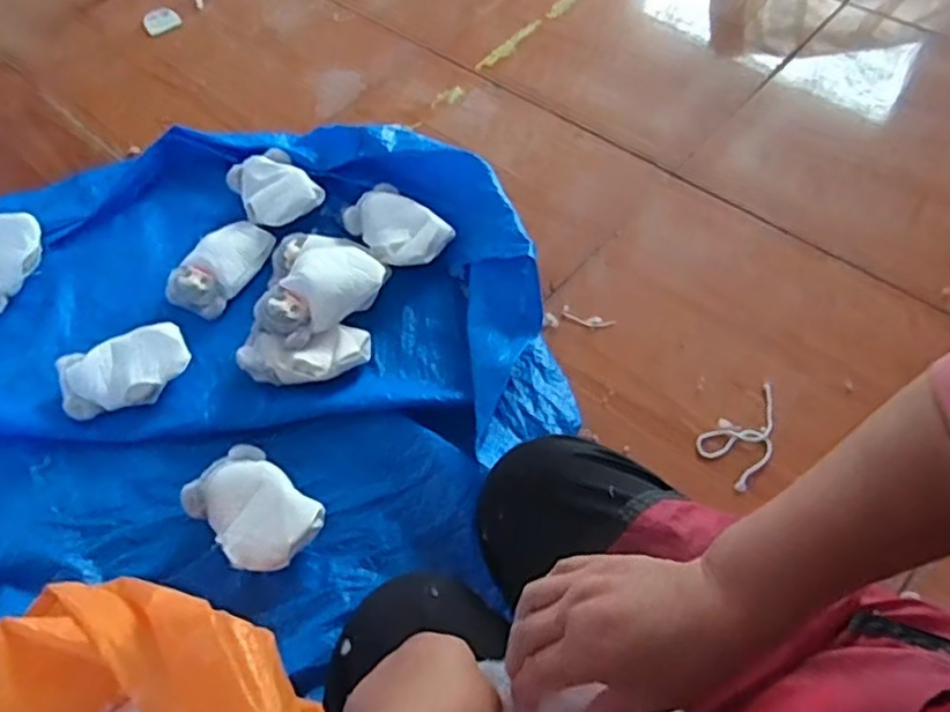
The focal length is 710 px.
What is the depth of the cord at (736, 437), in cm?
95.8
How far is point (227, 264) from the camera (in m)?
1.132
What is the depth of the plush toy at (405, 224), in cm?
115.8
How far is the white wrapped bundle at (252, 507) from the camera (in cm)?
92.0
